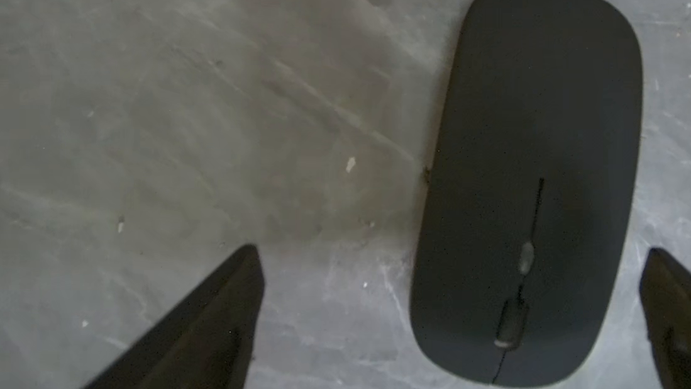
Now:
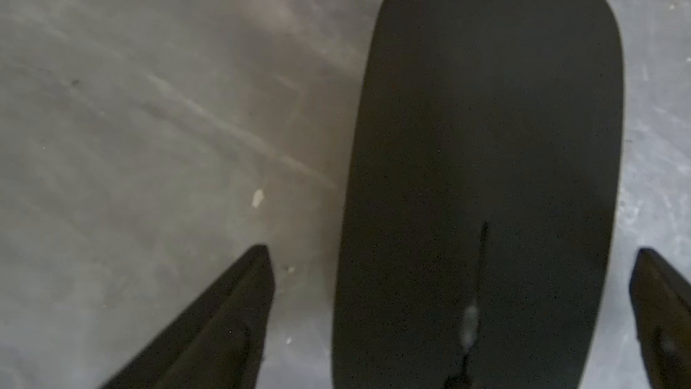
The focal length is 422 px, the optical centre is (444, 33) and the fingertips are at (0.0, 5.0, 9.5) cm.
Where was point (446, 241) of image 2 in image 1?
[500, 205]
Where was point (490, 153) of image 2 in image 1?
[538, 137]
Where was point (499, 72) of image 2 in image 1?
[548, 75]
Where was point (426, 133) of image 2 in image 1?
[490, 118]
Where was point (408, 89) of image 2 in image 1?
[478, 82]
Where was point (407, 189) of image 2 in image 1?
[472, 161]
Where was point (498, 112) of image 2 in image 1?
[546, 106]
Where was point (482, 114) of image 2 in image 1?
[534, 106]
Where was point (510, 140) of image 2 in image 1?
[554, 127]
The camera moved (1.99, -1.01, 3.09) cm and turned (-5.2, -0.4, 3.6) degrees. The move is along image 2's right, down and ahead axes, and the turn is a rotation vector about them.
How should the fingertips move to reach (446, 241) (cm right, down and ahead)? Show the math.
Match in image 1: (500, 205)
Lens distortion: small
With the camera's turn undone = (500, 205) rotated by (5.2, 0.4, -3.6) degrees = (510, 158)
Parallax in y = 158 - 241 = -83 px
Pixels from centre = 158 - 33 = 125 px
Depth = (focal length · move down - pixels from centre · move ahead) / parallax = (422 · (-1.01) - 125 · 3.09) / (-83) = (-426.22 - 386.25) / (-83) = -812.47 / (-83) = 9.8 cm
Right of the camera ≈ 0.1 cm
Down from the camera ≈ 4.5 cm
From the fingertips = (right, down, depth) - fingertips = (0.1, 4.5, 9.8) - (0.0, 5.0, 9.5) = (0.1, -0.5, 0.3) cm
Between the fingers? yes
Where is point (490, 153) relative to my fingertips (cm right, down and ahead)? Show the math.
Match in image 1: (538, 137)
Lens distortion: small
With the camera's turn undone = (538, 137) rotated by (5.2, 0.4, -3.6) degrees = (545, 91)
Parallax in y = 91 - 153 = -62 px
Pixels from centre = 91 - 33 = 58 px
Depth = (focal length · move down - pixels from centre · move ahead) / parallax = (422 · (-1.01) - 58 · 3.09) / (-62) = (-426.22 - 179.22) / (-62) = -605.44 / (-62) = 9.8 cm
Right of the camera ≈ 1.1 cm
Down from the camera ≈ 2.6 cm
From the fingertips = (right, down, depth) - fingertips = (1.1, 2.6, 9.8) - (0.0, 5.0, 9.5) = (1.1, -2.4, 0.3) cm
Between the fingers? no
